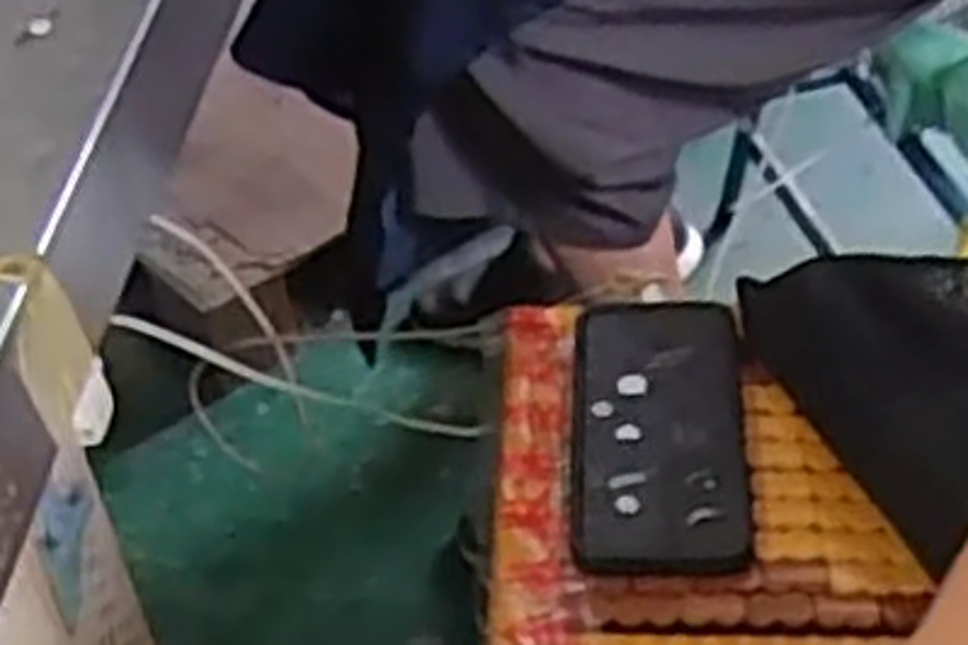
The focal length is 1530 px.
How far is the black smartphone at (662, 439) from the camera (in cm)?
73.3
